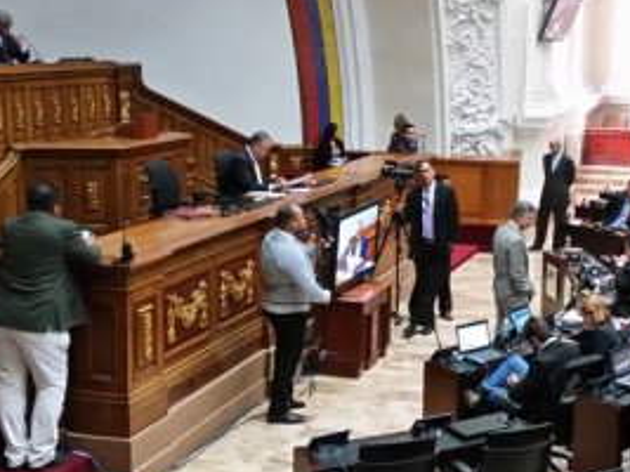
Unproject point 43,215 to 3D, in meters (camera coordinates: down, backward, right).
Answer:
(-0.12, -7.42, -1.58)

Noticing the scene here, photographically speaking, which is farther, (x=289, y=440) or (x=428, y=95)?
(x=428, y=95)

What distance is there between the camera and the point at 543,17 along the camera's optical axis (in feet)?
59.1

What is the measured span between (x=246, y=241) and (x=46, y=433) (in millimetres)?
2492

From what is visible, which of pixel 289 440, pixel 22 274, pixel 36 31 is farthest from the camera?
pixel 36 31

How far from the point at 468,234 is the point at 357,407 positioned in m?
7.11

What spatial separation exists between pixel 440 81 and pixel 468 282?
11.7 ft

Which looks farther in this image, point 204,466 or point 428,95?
point 428,95

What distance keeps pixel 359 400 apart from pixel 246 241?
1573 mm

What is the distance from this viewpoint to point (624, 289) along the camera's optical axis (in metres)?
10.5

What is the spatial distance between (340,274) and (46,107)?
3978mm

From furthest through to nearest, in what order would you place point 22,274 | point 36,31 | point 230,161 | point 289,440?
1. point 36,31
2. point 230,161
3. point 289,440
4. point 22,274

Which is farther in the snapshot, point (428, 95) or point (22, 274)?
point (428, 95)

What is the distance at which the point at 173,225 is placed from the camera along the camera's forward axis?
897 cm

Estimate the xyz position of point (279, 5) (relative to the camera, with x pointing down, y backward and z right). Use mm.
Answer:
(-3047, -16201, -459)

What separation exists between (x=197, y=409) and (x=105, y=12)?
7716 millimetres

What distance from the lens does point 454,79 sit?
16.7 m

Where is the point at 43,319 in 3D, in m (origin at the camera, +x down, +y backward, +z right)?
(0.48, -7.28, -1.55)

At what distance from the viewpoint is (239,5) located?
16000 millimetres

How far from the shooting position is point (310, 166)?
15.2m

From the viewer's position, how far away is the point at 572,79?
22734 millimetres

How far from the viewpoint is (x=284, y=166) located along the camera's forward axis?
15.8 metres

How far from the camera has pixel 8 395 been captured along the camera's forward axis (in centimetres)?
737
